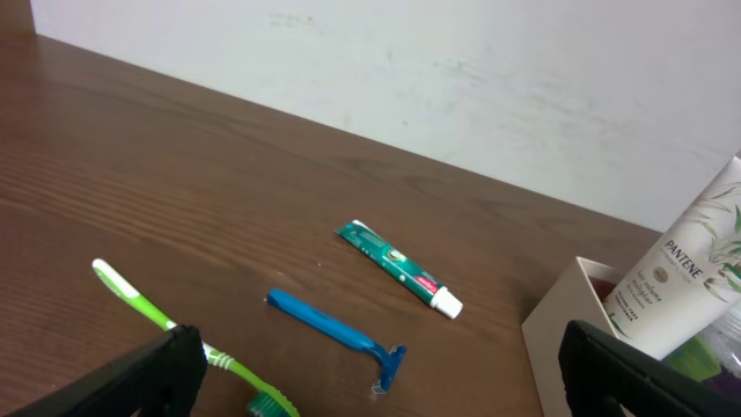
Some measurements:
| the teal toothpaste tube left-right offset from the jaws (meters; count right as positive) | +0.036 |
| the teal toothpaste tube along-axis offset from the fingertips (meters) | 0.209 |
